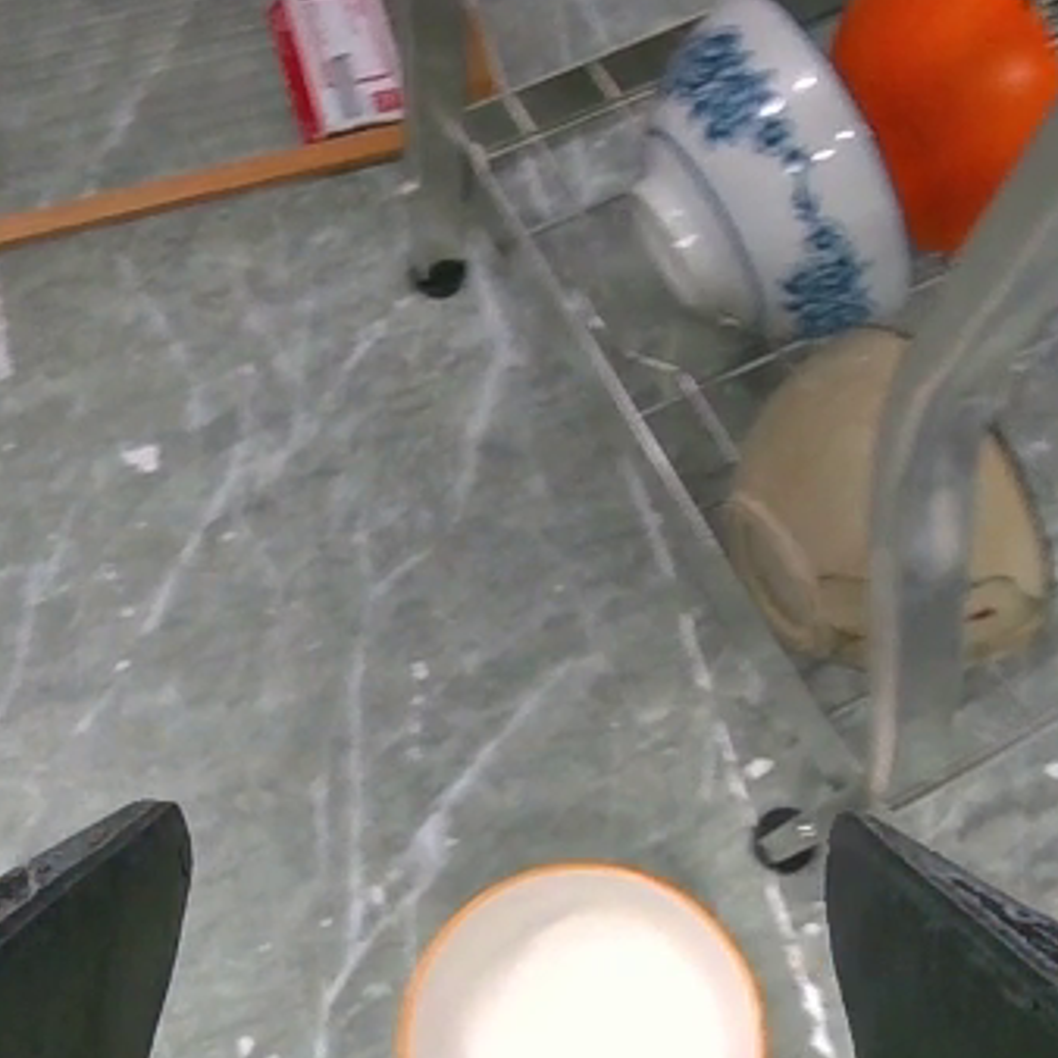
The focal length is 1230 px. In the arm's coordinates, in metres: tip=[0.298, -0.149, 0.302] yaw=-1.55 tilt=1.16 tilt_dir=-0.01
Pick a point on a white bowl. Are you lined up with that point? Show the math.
White bowl: at (771, 223)
Where the gripper would land if lowered straight down: (471, 971)
Error right in the image ~ 0.087 m
Error up in the image ~ 0.218 m
Image right, in the arm's axes = (cos(yaw), sin(yaw)) = (cos(-1.55), sin(-1.55)) = (0.021, -1.000)
Image up, in the arm's axes = (-sin(yaw), cos(yaw)) = (1.000, 0.021)
Move = error right * image right + error up * image up = 0.087 * (0.021, -1.000) + 0.218 * (1.000, 0.021) = (0.220, -0.082) m
Goal = tip + move = (0.298, -0.149) + (0.220, -0.082) = (0.518, -0.231) m
Distance to move = sqrt(0.220**2 + (-0.082)**2) = 0.235 m
Lined up (within 0.02 m)? 0.235 >= 0.02, so no
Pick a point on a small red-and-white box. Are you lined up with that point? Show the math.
Small red-and-white box: at (333, 32)
Where the gripper would land if lowered straight down: (471, 971)
Error right in the image ~ -0.061 m
Error up in the image ~ 0.367 m
Image right, in the arm's axes = (cos(yaw), sin(yaw)) = (cos(-1.55), sin(-1.55)) = (0.021, -1.000)
Image up, in the arm's axes = (-sin(yaw), cos(yaw)) = (1.000, 0.021)
Move = error right * image right + error up * image up = -0.061 * (0.021, -1.000) + 0.367 * (1.000, 0.021) = (0.366, 0.069) m
Goal = tip + move = (0.298, -0.149) + (0.366, 0.069) = (0.664, -0.080) m
Distance to move = sqrt(0.366**2 + 0.069**2) = 0.372 m
Lined up (within 0.02 m)? 0.372 >= 0.02, so no
